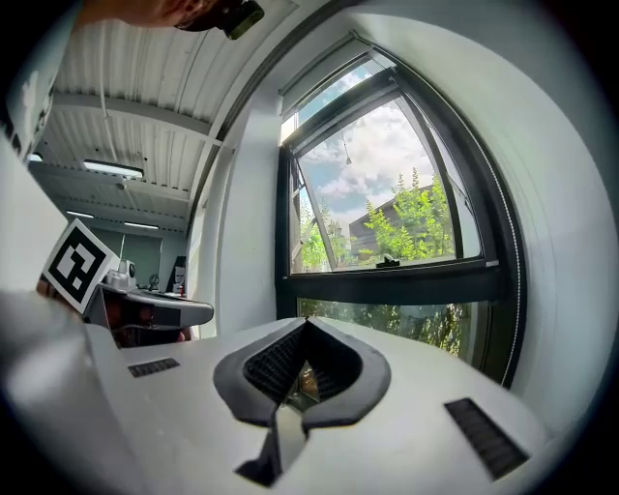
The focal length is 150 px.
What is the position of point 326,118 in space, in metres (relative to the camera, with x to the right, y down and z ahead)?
(0.100, -0.634, 0.600)

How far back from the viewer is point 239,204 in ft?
1.847

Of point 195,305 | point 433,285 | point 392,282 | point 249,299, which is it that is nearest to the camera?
point 195,305

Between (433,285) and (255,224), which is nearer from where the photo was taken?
(433,285)

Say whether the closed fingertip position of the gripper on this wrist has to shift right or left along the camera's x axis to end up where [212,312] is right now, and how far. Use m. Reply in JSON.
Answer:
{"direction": "left", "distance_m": 0.092}

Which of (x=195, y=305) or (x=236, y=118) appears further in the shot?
(x=236, y=118)

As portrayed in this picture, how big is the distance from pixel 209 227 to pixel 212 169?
109.9 centimetres

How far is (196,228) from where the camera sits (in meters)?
2.486

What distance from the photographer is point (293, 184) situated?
798 mm

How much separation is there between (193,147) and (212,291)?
6.822 feet

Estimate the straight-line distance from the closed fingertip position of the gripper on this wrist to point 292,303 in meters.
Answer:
0.619

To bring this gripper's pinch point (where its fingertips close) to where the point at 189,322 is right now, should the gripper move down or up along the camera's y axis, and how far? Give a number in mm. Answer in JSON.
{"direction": "down", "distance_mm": 25}

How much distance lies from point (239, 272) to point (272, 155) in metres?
0.646

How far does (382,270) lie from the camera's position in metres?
0.372

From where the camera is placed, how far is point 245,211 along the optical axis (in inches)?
22.78

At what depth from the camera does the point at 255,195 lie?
0.628 meters

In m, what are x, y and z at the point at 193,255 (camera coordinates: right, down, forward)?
(-2.121, 0.201, 2.389)

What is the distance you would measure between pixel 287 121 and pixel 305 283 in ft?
3.830

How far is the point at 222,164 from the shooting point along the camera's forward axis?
1.421 m

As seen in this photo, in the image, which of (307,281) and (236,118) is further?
(236,118)

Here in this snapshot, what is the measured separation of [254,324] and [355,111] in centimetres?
105.7

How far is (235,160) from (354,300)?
29.31 inches

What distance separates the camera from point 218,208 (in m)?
1.328

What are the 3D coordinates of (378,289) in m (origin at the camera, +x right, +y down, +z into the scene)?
(0.198, 0.122, 0.371)

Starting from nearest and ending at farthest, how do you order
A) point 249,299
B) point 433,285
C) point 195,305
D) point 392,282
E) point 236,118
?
point 195,305
point 433,285
point 392,282
point 249,299
point 236,118

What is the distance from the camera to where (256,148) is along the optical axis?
2.185 ft

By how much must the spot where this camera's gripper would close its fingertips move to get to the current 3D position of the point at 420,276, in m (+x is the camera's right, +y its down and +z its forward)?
(0.283, 0.022, 0.195)
